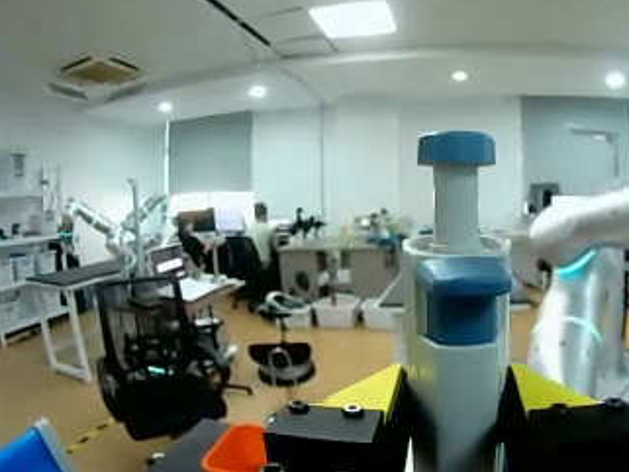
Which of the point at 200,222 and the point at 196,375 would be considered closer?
the point at 196,375

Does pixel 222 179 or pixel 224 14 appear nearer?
pixel 224 14

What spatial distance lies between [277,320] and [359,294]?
926 millimetres

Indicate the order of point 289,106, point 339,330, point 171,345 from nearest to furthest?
point 171,345 < point 339,330 < point 289,106

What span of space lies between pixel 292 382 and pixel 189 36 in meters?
2.825

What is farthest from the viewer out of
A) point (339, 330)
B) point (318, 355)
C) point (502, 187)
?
point (502, 187)

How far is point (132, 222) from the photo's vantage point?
3.298 meters

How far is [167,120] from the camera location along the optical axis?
19.789 feet

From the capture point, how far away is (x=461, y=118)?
4975 millimetres

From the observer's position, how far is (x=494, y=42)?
10.760ft

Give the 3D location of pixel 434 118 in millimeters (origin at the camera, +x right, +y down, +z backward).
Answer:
(1497, -1524, -5059)

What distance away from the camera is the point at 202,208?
6160 millimetres

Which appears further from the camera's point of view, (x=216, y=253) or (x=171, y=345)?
(x=216, y=253)

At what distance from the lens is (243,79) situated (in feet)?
13.857

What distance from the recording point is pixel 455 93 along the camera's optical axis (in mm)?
4875

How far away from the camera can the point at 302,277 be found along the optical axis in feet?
10.127

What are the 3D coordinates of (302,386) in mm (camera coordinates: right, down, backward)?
(-129, 1026, -2758)

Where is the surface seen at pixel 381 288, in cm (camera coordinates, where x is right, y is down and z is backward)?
(64.0, 51.8, -402.0)

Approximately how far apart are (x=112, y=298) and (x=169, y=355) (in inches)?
14.93

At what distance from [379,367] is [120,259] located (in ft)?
6.703

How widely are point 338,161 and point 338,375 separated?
10.285ft

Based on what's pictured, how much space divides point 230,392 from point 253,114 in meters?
4.171

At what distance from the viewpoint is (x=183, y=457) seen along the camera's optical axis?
2.431ft
